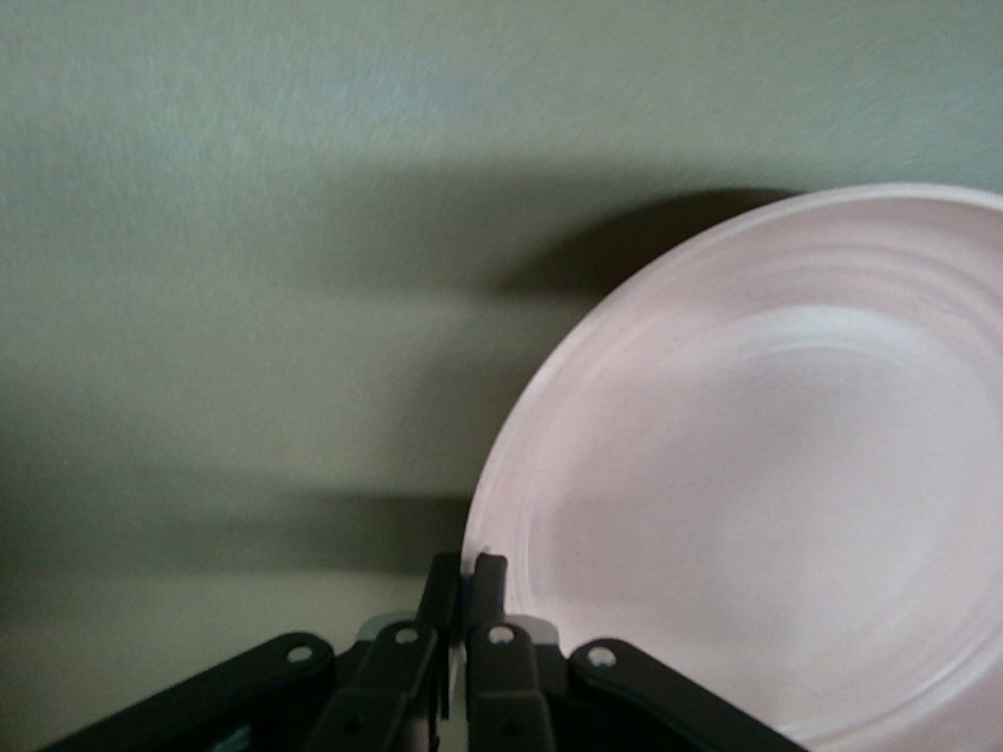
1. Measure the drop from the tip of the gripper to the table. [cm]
2.0 cm
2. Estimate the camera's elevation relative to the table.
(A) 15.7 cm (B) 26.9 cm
A
